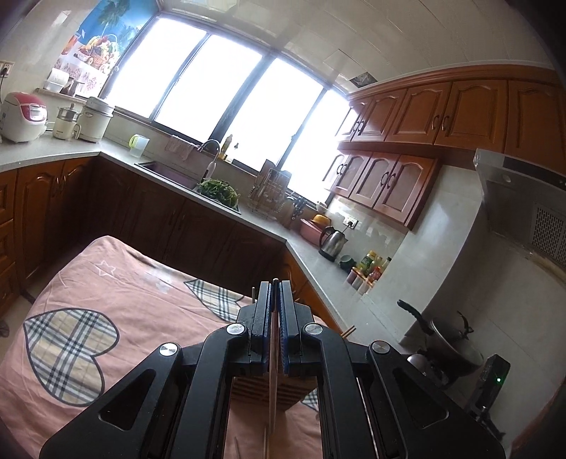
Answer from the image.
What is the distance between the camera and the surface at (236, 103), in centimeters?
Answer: 177.2 centimeters
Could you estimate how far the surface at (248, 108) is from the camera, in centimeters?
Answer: 183.1 centimeters
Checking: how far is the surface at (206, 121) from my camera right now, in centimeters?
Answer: 178.3 centimeters
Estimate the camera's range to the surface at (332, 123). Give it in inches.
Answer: 79.7 inches
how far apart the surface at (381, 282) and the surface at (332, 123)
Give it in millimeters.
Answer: 1717 millimeters
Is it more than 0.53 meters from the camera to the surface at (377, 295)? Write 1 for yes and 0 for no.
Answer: 1
